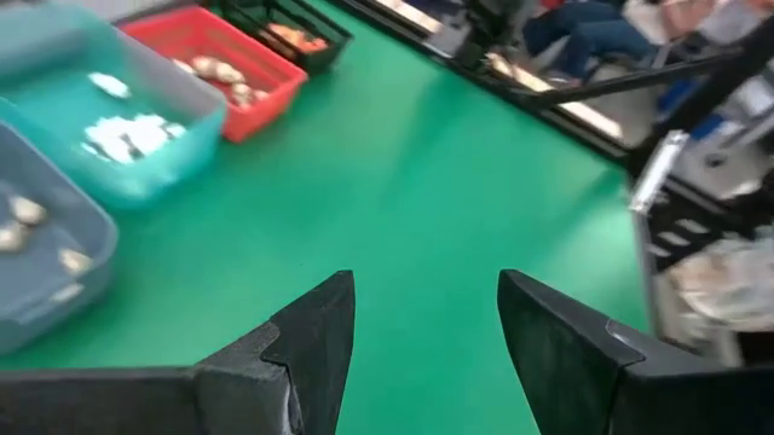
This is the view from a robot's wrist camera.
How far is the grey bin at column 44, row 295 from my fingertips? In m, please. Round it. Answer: 0.24 metres in a straight line.
